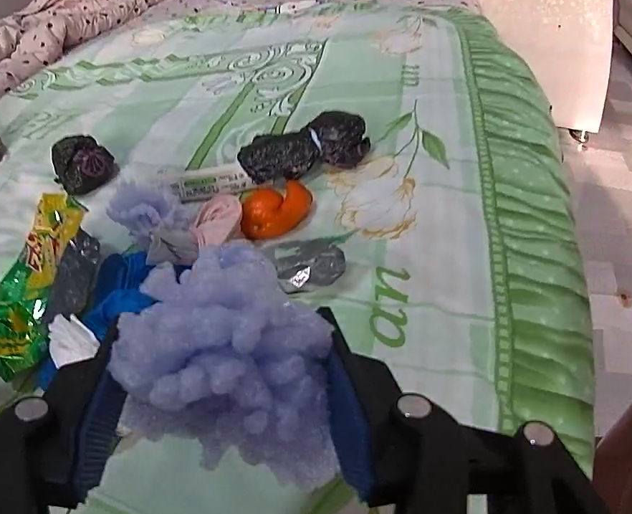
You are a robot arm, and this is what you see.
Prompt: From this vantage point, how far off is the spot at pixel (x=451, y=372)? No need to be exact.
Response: 24 centimetres

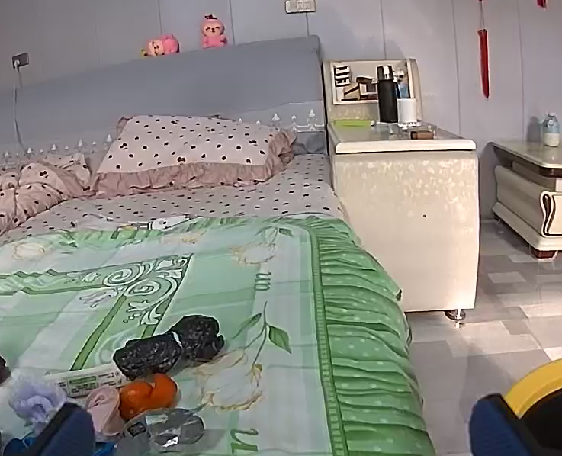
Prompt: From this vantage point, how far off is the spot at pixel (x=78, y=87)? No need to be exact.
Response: 230 centimetres

